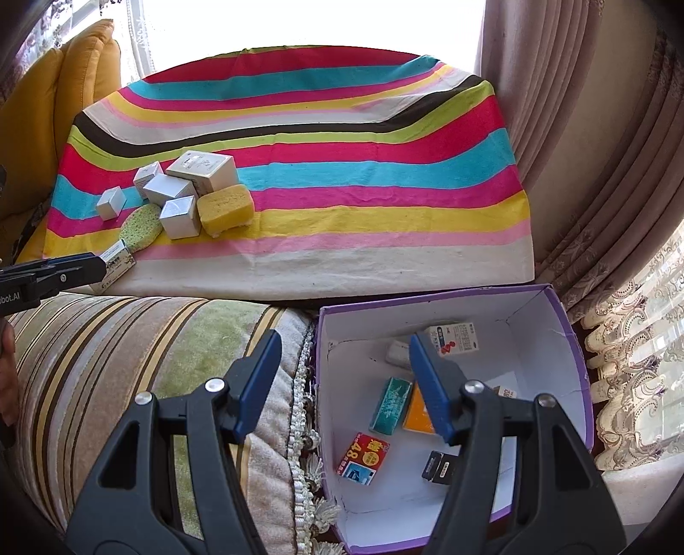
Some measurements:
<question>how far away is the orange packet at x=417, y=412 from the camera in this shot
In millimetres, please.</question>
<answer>roughly 261 millimetres</answer>
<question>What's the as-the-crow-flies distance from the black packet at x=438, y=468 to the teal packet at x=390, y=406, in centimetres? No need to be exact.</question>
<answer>roughly 10 centimetres</answer>
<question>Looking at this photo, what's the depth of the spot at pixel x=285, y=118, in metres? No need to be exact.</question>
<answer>roughly 0.48 metres</answer>
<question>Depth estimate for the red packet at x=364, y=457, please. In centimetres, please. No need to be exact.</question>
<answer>roughly 23 centimetres</answer>
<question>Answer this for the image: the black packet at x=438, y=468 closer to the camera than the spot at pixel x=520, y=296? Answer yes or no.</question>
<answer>yes</answer>
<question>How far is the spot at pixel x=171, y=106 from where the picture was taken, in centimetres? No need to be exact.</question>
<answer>roughly 47 centimetres</answer>
